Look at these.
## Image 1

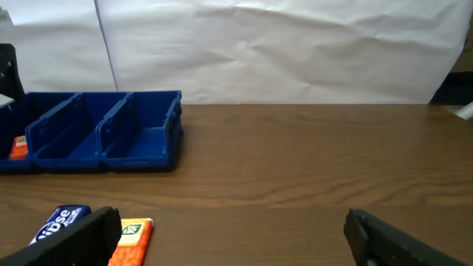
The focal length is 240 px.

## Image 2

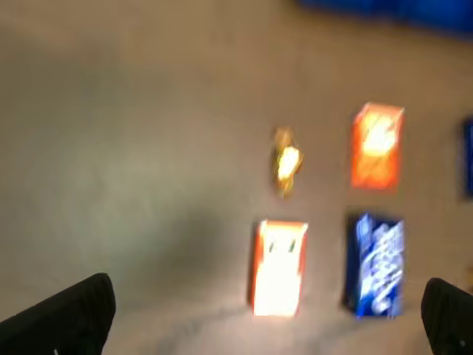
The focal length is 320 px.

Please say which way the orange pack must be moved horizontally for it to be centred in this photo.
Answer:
Left.
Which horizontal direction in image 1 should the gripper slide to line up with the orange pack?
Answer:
Left.
